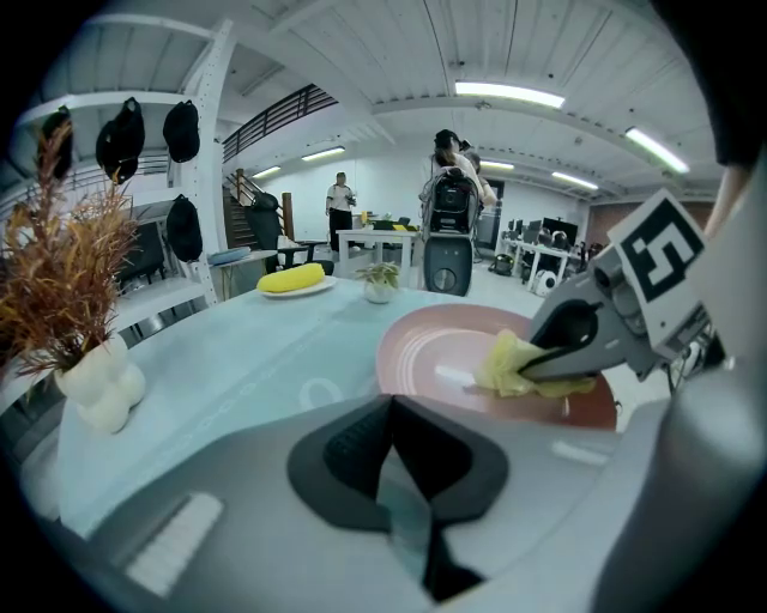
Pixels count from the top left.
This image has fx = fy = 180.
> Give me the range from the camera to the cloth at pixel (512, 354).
Roughly 0.146 m.
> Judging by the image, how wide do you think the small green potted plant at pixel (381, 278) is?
The small green potted plant at pixel (381, 278): about 0.065 m.
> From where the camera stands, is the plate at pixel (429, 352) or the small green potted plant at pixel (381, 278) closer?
The plate.
